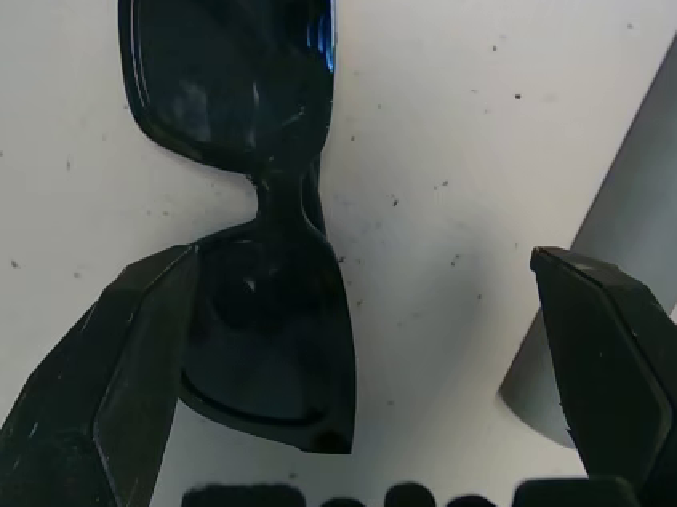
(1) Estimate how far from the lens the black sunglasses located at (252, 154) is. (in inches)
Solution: 5.9 in
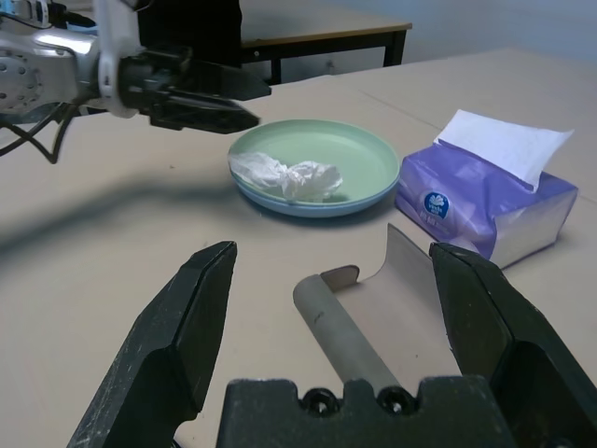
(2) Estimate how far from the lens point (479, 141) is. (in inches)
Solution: 13.0 in
